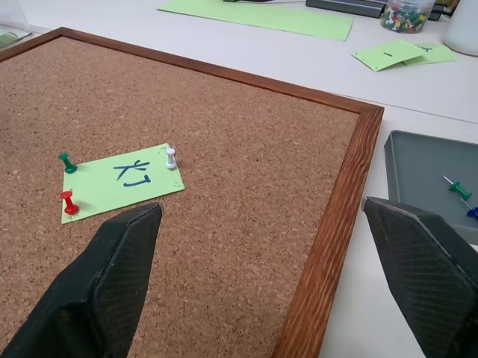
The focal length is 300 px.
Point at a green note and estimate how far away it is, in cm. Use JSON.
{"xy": [100, 188], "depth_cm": 18.8}
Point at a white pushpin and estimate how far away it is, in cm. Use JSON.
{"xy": [172, 165], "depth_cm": 19.8}
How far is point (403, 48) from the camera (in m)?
0.362
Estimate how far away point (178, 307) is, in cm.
13.9
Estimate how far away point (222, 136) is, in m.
0.227
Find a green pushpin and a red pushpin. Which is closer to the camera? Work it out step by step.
Green pushpin: pixel (70, 169), depth ≈ 19.7 cm
Red pushpin: pixel (72, 209), depth ≈ 17.3 cm
Depths: 17.3 < 19.7
Answer: red pushpin
